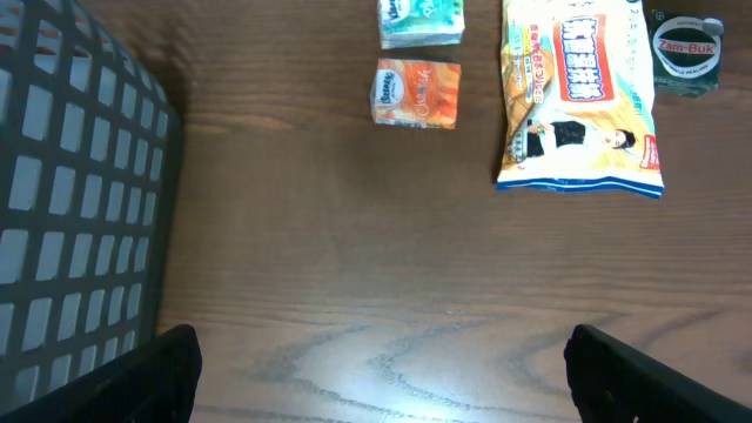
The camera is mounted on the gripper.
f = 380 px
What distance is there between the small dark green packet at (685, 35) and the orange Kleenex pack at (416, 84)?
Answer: about 23.3 cm
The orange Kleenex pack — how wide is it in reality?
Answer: about 7.3 cm
